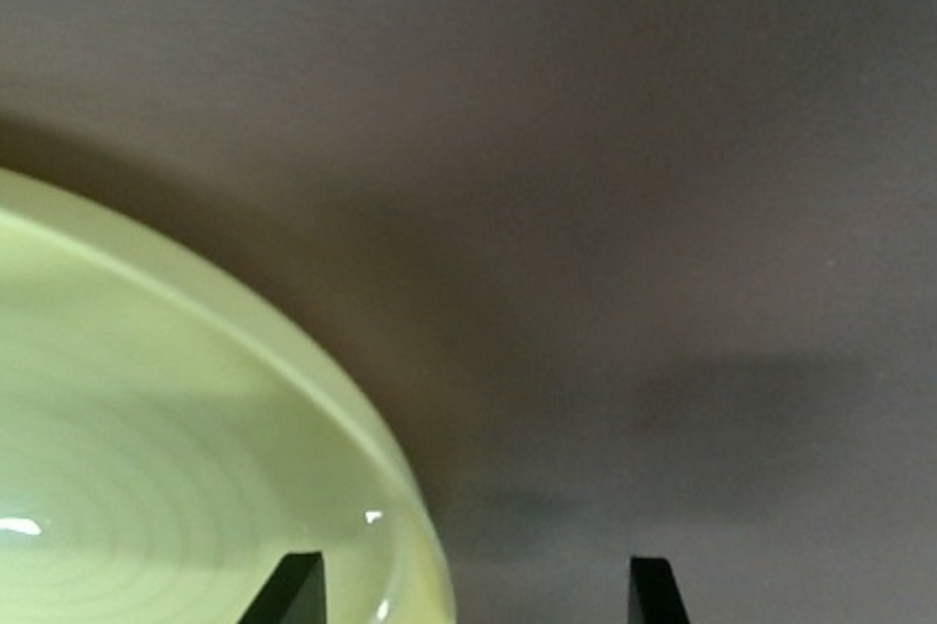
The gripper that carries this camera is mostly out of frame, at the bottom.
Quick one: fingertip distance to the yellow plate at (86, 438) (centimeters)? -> Roughly 7.9 centimeters
